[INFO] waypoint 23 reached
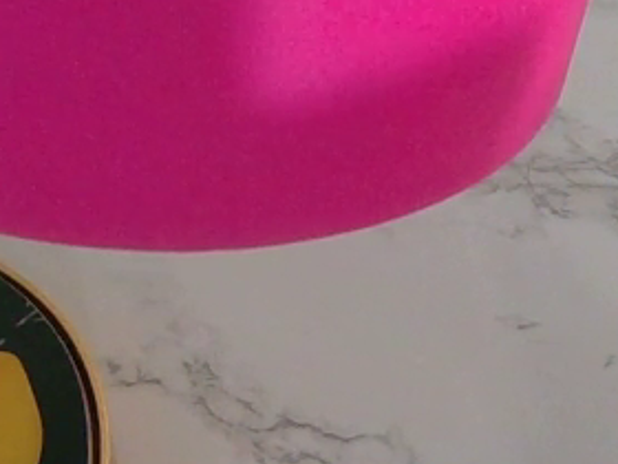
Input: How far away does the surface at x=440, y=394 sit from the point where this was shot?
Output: 228mm
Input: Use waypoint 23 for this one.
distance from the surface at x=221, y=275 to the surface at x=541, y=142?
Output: 125mm
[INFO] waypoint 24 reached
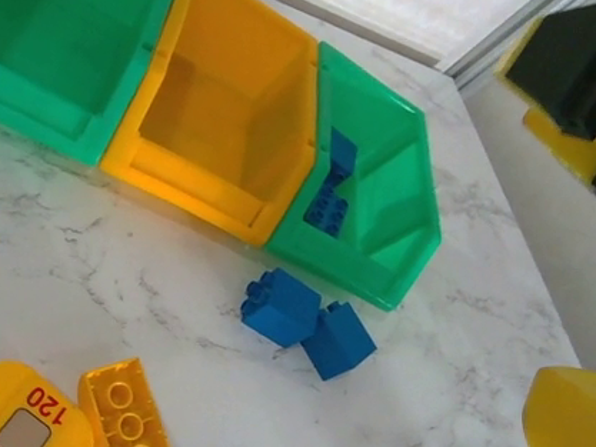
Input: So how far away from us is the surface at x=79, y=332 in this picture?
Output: 297mm
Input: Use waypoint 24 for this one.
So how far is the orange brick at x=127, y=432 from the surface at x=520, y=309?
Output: 468mm
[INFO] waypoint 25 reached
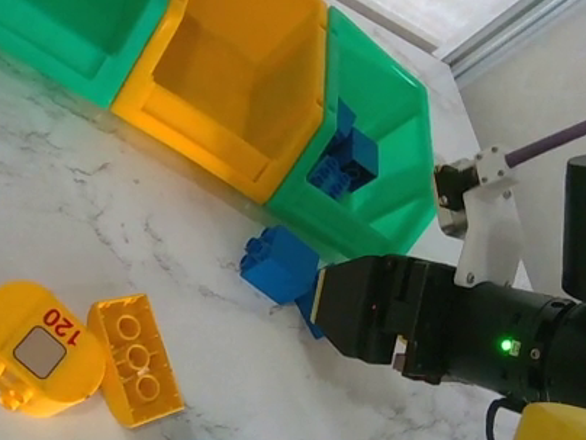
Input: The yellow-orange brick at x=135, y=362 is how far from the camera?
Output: 283mm
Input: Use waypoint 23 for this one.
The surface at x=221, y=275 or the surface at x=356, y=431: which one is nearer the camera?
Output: The surface at x=356, y=431
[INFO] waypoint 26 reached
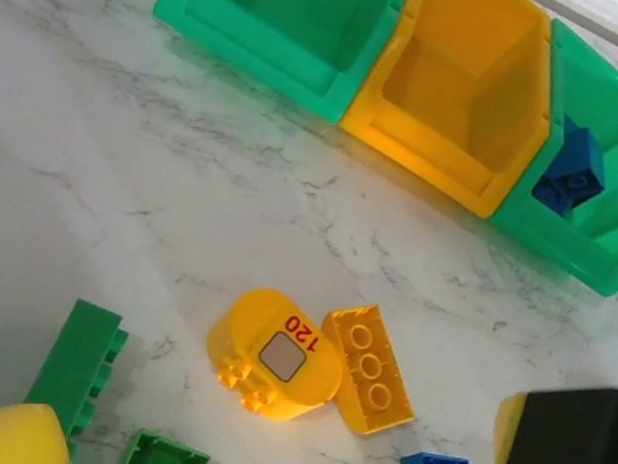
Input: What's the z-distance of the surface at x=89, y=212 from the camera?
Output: 293mm
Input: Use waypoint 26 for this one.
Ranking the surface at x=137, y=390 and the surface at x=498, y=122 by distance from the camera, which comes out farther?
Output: The surface at x=498, y=122
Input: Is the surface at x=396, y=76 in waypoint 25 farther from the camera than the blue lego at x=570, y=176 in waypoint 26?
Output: Yes
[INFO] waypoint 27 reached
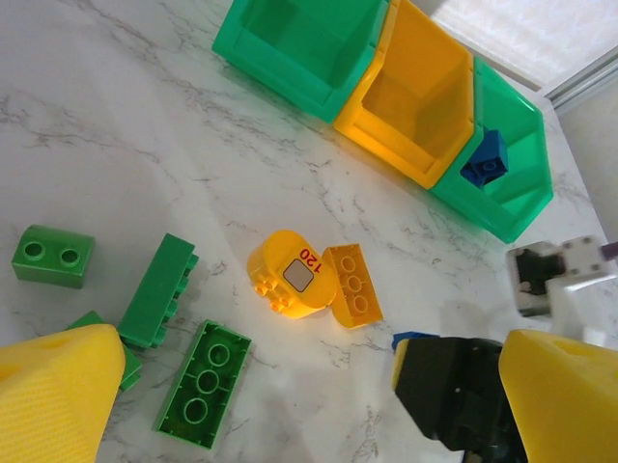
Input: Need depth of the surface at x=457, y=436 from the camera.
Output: 201mm
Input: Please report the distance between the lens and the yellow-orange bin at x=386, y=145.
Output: 358mm
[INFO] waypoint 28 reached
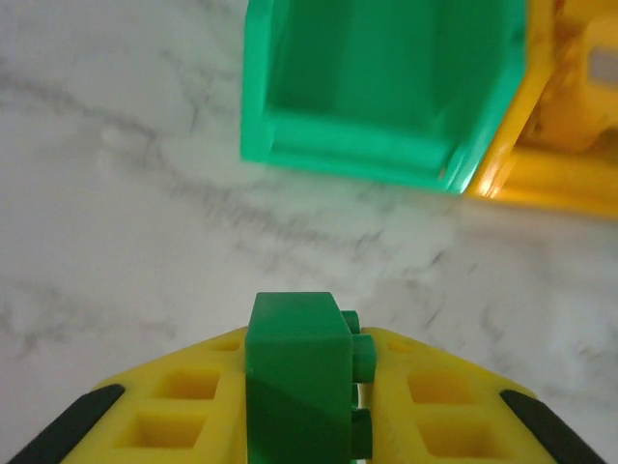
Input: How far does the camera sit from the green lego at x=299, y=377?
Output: 71mm
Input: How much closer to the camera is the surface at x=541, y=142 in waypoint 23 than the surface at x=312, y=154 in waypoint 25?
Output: 84mm
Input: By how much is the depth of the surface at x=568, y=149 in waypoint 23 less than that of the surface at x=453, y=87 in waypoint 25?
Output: 509mm
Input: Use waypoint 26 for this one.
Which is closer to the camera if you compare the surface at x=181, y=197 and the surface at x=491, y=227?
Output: The surface at x=181, y=197
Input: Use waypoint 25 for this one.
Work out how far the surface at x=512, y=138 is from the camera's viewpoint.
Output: 808mm
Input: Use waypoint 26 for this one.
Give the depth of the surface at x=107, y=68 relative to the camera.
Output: 336mm
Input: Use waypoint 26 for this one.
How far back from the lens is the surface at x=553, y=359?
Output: 400mm
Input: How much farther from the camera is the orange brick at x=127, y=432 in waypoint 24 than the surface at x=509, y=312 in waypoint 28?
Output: 52mm
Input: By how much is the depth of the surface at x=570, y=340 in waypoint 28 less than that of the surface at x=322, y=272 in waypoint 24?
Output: 177mm
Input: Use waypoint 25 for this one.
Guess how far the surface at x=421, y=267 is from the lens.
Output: 306mm
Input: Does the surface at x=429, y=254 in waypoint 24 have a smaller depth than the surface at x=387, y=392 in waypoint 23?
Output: No
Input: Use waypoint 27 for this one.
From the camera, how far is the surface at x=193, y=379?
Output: 215mm
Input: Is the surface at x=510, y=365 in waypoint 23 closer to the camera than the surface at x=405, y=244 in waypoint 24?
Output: Yes
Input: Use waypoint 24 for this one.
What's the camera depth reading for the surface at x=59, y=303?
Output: 296mm
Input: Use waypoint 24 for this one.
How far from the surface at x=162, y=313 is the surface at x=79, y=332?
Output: 54mm
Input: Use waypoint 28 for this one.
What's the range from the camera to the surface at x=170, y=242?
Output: 209mm
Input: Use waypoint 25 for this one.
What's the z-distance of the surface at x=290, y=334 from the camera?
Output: 389mm
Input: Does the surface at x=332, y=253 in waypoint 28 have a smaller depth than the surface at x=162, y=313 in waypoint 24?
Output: Yes
